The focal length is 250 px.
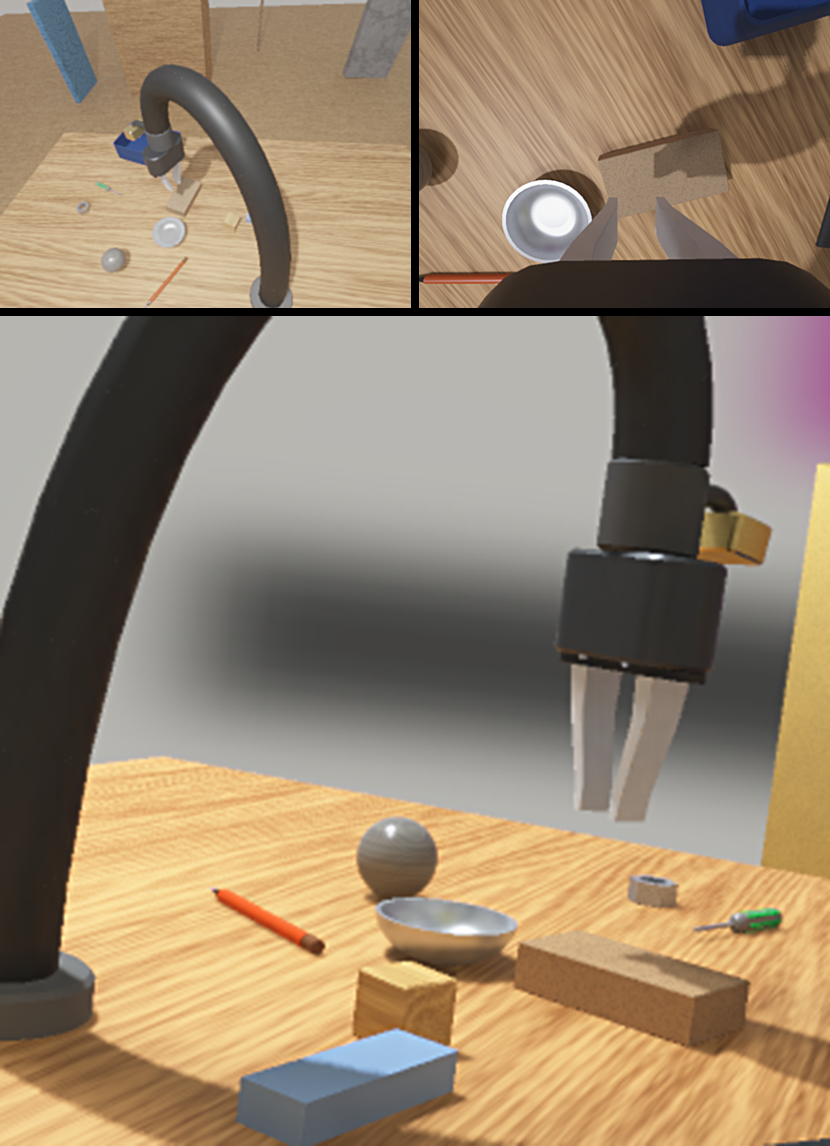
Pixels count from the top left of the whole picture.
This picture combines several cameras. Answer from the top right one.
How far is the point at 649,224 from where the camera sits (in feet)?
0.883

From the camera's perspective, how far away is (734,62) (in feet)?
0.783

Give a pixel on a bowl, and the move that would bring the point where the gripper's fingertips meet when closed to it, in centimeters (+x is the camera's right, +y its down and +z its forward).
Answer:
[544,219], offset (-9.0, 3.0, 10.4)

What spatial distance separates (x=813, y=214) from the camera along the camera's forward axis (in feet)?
0.887

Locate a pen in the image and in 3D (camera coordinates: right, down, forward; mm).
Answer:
(462, 278), at (-172, 133, 268)

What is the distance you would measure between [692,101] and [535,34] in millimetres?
160

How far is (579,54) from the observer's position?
0.235 m

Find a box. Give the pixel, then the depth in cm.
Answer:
[664, 172], 23.0 cm

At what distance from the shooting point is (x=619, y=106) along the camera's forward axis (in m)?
0.245

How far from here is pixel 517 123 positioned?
24.6cm

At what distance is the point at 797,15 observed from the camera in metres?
0.172

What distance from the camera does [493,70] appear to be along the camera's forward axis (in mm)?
236

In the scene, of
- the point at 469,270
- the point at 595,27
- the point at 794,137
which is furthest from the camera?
the point at 469,270

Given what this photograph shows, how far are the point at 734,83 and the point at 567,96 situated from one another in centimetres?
16.1

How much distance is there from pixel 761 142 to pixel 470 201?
303 millimetres

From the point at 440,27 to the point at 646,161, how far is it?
223 millimetres

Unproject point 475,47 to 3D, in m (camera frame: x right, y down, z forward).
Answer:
(-0.137, -0.098, 0.232)

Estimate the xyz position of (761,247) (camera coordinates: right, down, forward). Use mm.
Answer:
(151, 103, 277)

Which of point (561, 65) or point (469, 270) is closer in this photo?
point (561, 65)
